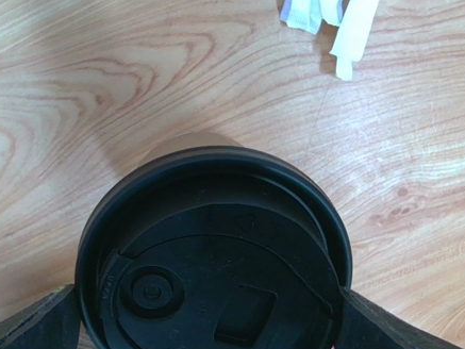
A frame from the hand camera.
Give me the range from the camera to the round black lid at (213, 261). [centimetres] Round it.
13

